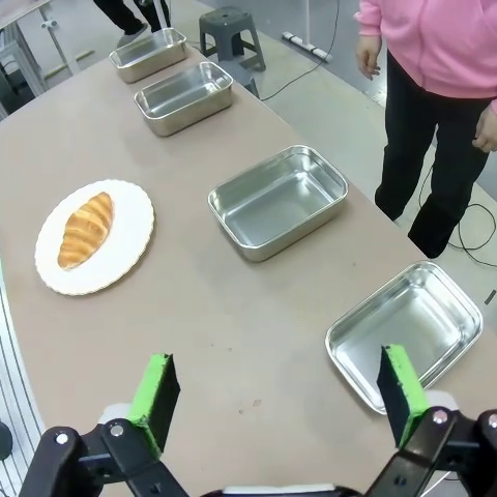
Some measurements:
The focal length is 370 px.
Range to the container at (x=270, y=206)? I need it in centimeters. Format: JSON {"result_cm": 57.9}
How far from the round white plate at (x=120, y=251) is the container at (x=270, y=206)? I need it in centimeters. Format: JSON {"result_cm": 24.6}
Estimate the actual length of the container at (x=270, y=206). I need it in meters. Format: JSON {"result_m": 0.189}
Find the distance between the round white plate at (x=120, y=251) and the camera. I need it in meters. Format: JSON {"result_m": 0.560}
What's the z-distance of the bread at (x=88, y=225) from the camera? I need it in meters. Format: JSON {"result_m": 0.553}
